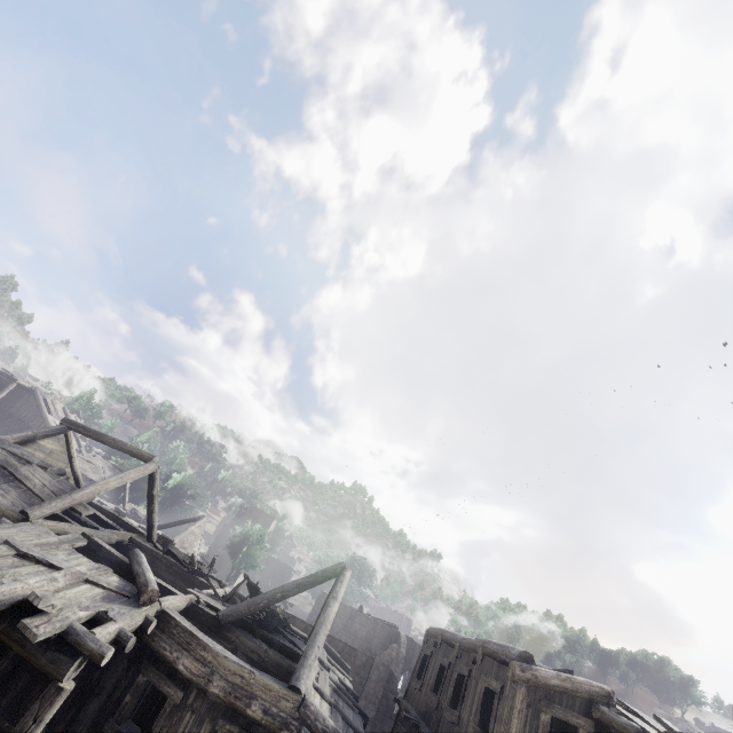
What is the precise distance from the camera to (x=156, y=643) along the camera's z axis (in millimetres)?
9422

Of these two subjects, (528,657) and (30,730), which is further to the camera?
(528,657)

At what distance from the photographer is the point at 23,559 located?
883 centimetres

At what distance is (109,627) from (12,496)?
20.9 ft

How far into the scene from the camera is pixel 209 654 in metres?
9.43

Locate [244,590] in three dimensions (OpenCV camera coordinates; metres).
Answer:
(-16.42, 30.15, 49.34)

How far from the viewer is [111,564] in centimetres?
1227

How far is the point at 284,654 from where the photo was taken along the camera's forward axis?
1280cm

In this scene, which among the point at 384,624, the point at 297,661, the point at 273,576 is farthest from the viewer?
the point at 273,576

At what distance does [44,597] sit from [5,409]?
4127 cm

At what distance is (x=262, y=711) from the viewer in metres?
8.88

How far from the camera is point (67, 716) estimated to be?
8.59m

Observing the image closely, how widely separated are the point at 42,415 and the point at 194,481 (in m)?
18.0

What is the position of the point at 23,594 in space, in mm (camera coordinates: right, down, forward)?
(-7133, 4751, 7621)

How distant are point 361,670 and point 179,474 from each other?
3128 cm

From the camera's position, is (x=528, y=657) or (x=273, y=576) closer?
(x=528, y=657)

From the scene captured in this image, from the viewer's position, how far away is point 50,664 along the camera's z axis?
7398 mm

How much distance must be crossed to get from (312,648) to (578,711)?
22.6 feet

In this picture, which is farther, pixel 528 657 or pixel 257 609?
pixel 257 609

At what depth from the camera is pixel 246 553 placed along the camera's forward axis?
43594 millimetres

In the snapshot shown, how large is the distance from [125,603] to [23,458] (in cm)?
781

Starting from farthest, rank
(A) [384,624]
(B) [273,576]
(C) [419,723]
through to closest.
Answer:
(B) [273,576] > (A) [384,624] > (C) [419,723]

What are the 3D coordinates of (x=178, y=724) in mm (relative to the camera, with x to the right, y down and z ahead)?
(-4498, 8545, 8750)
